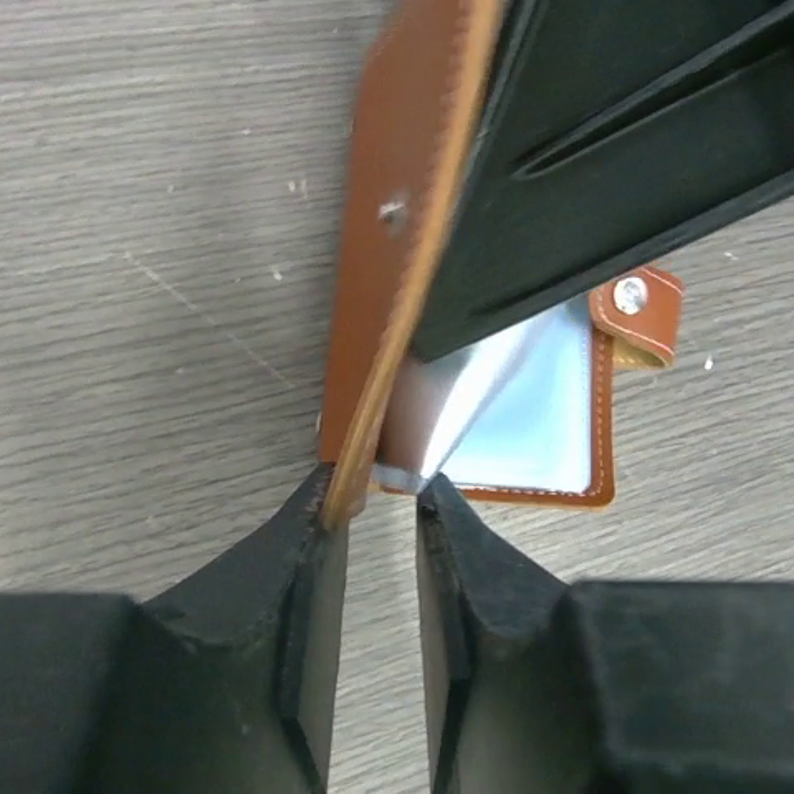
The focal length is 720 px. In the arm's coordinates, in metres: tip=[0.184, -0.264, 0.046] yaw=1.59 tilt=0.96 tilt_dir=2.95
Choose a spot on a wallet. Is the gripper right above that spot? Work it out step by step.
Wallet: at (583, 128)
Going straight down, the gripper lands at: (378, 487)
Offset right in the picture ≈ 0.022 m
Offset up in the picture ≈ 0.061 m
Picture right, in the arm's axes = (cos(yaw), sin(yaw)) = (cos(1.59), sin(1.59)) = (-0.019, 1.000)
Picture up, in the arm's axes = (-sin(yaw), cos(yaw)) = (-1.000, -0.019)
Move = offset right × picture right + offset up × picture up = 0.022 × (-0.019, 1.000) + 0.061 × (-1.000, -0.019) = (-0.061, 0.021) m
New position = tip + move = (0.184, -0.264) + (-0.061, 0.021) = (0.123, -0.243) m
Length of the move = √((-0.061)² + 0.021²) = 0.065 m
Lined up (within 0.02 m)? 0.065 ≥ 0.02, so no
